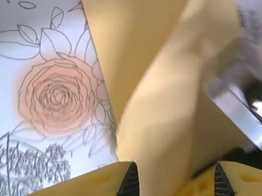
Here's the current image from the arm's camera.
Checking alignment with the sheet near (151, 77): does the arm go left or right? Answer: left
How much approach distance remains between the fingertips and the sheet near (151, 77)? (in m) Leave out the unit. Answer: 0.070
